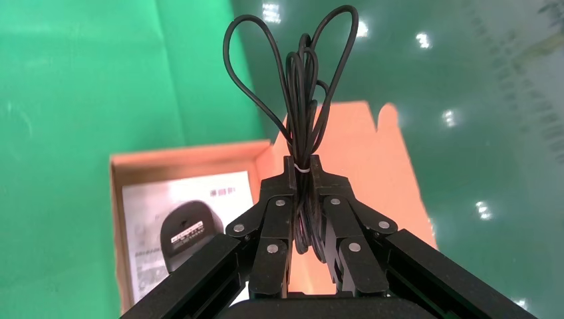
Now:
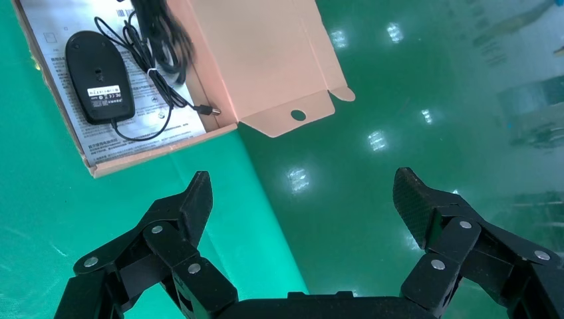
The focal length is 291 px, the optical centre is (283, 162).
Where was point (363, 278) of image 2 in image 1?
out of view
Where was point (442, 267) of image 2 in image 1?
on the gripper
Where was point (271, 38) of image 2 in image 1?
hidden
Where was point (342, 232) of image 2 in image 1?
out of view
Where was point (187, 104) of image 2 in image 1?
hidden
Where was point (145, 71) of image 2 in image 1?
hidden
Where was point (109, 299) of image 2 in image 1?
on the gripper
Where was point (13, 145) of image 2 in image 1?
out of view
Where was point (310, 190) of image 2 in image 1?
out of view
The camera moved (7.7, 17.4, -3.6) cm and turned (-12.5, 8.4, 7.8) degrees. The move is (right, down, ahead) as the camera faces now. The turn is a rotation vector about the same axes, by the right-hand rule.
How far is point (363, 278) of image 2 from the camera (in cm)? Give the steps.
In image 1: out of view, so can't triangulate
Depth ≈ 56.1 cm
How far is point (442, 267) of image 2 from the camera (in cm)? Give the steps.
In image 1: it moves with the camera, so can't triangulate
Depth ≈ 7.9 cm
